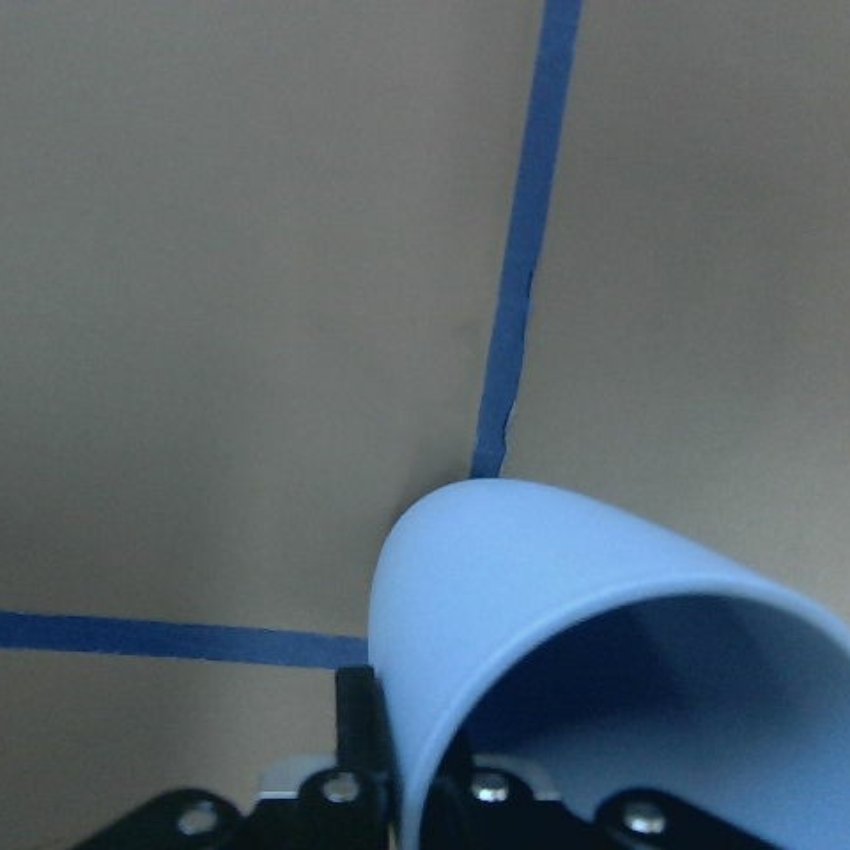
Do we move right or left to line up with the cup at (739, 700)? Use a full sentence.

The lateral correction needed for the cup at (739, 700) is to the right.

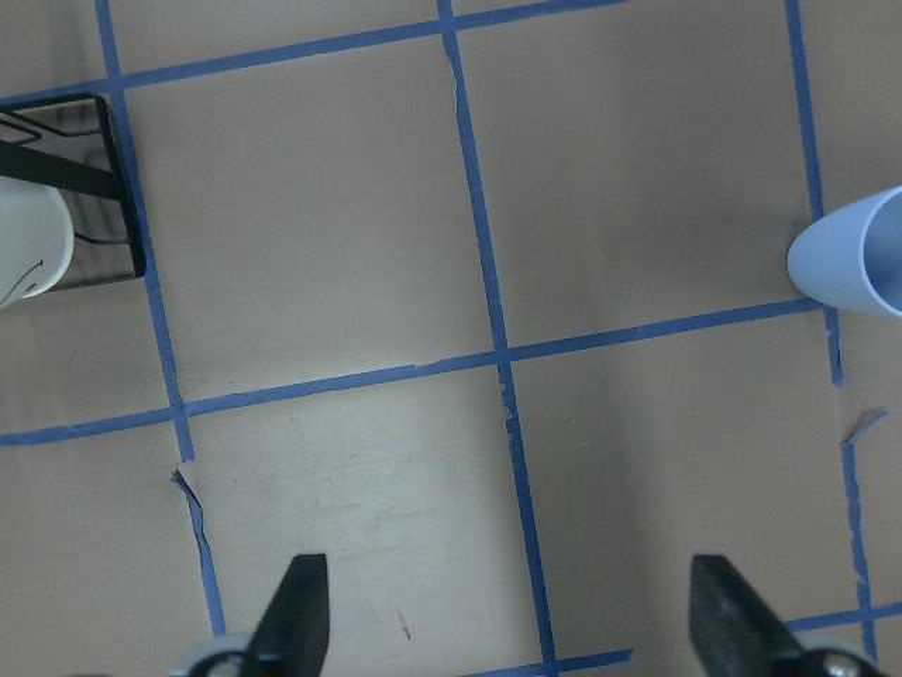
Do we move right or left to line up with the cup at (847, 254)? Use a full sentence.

The lateral correction needed for the cup at (847, 254) is to the right.

